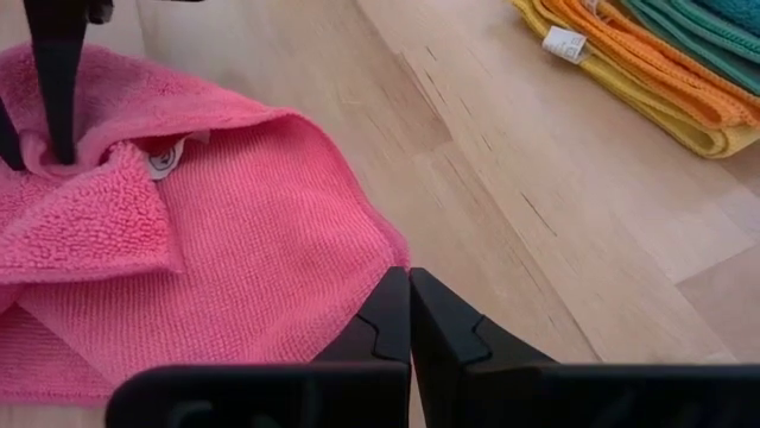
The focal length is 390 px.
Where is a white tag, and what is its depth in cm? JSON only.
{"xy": [563, 43], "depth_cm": 21.2}
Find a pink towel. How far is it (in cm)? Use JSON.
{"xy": [215, 265], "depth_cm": 15.7}
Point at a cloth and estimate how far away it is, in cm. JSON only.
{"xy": [721, 106], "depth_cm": 17.1}
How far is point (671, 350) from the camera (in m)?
0.145
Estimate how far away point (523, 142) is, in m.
0.197
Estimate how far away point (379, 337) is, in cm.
6.7
